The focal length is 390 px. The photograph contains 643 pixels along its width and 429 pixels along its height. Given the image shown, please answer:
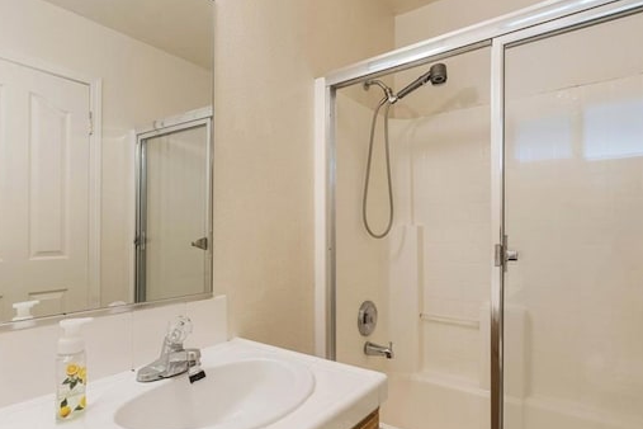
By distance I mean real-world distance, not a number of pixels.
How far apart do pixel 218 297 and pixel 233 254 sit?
14 cm

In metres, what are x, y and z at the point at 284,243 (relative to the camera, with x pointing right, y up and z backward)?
(-0.13, -0.10, -1.40)

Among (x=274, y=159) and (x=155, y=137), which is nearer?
(x=155, y=137)

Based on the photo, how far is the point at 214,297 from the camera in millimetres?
1110

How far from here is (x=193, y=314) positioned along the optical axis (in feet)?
3.40

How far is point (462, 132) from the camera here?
1952mm

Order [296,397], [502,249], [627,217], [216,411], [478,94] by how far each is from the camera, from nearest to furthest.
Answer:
1. [296,397]
2. [216,411]
3. [502,249]
4. [627,217]
5. [478,94]

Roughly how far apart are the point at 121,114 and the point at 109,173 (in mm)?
145

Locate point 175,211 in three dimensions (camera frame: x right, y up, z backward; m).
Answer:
(-0.40, 0.01, -1.06)

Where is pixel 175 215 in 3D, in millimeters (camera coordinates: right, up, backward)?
(-402, -2, -1063)

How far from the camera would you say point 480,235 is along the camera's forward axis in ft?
6.15

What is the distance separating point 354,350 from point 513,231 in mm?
842

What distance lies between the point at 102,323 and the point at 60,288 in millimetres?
114

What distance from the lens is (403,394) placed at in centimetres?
189

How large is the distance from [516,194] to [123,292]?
59.0 inches

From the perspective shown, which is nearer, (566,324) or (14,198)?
(14,198)

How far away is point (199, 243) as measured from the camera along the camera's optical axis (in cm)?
110

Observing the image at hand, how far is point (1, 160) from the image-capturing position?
726 mm

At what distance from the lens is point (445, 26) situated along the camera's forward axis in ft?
6.72

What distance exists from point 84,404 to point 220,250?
542 mm

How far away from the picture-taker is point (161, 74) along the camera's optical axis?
1031mm

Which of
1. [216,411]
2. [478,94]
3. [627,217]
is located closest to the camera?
[216,411]

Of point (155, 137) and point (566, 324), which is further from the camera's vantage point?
point (566, 324)
